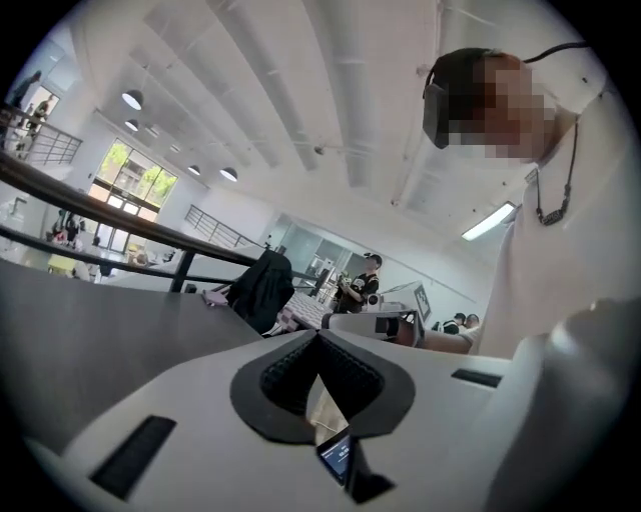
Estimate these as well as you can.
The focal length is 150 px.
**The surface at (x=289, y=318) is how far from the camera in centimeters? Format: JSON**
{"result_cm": 104.1}

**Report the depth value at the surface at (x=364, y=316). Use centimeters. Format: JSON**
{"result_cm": 19.4}

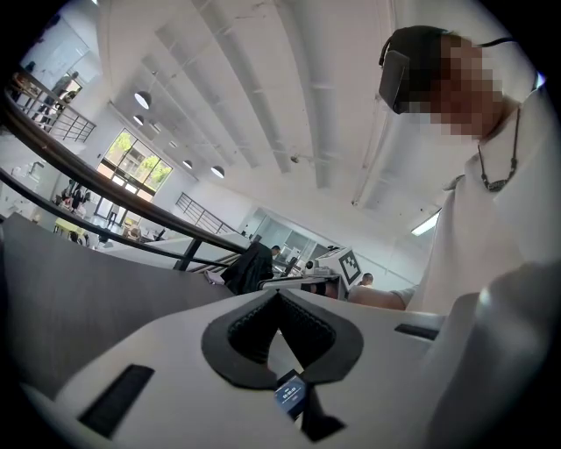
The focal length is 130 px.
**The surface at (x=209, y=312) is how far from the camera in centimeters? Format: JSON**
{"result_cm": 6.3}

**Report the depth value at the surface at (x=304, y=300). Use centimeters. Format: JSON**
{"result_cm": 8.4}

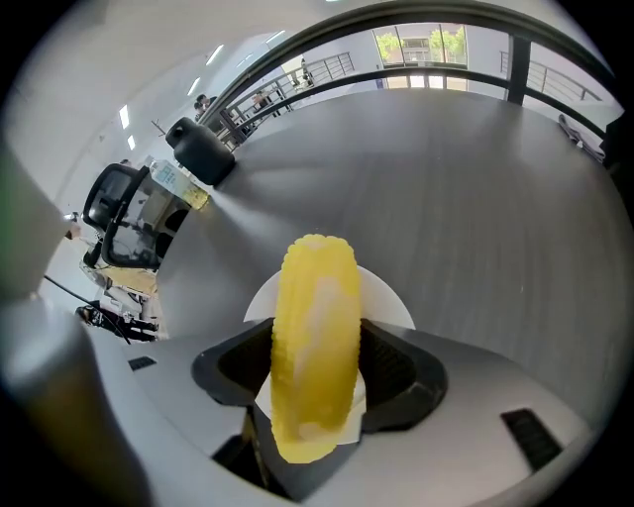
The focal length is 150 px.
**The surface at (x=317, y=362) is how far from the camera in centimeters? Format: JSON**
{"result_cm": 6.7}

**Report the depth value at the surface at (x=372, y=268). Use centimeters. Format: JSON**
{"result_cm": 12.4}

